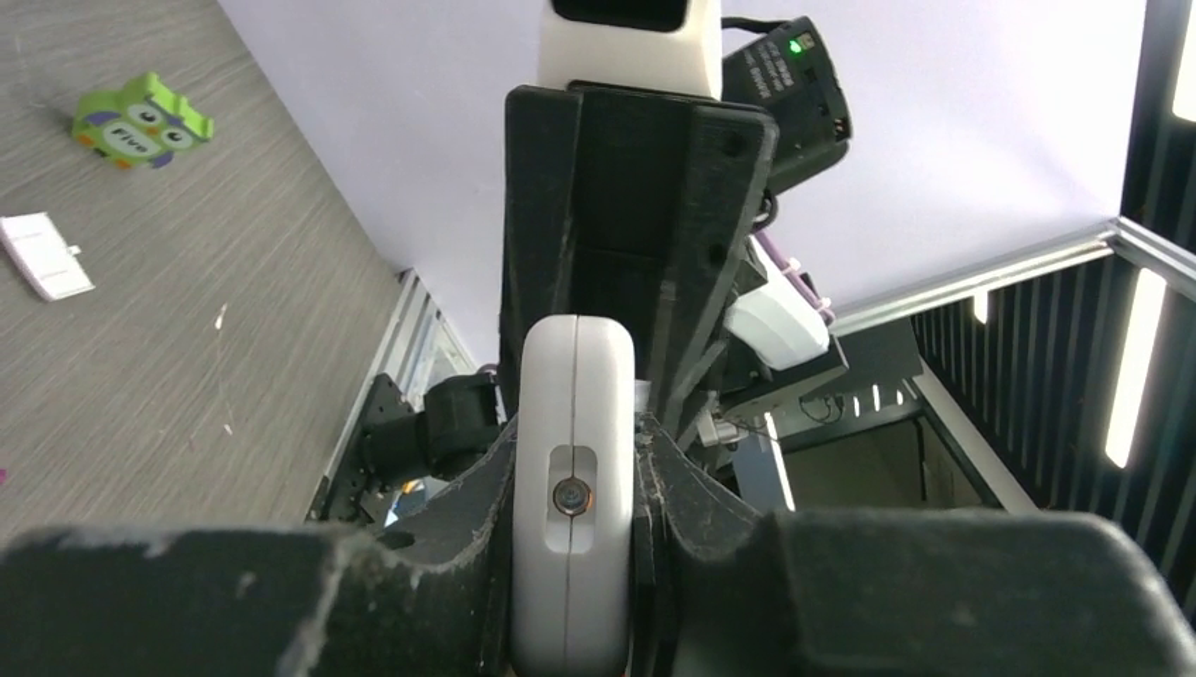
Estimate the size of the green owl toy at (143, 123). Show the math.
Physical span ≈ 7.3 cm
Edge pixels: (84, 144), (192, 107)
Apparent span = sqrt((192 - 84)^2 + (144 - 107)^2) = 114 px
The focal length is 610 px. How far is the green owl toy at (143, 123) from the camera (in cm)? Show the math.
Distance from the camera = focal length * physical span / apparent span = 610 * 7.3 / 114 = 39.1 cm
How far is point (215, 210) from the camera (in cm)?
49.6
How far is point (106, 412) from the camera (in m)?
0.357
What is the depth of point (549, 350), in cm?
8.7
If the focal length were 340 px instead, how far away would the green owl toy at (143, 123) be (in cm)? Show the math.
Distance from the camera = focal length * physical span / apparent span = 340 * 7.3 / 114 = 21.8 cm
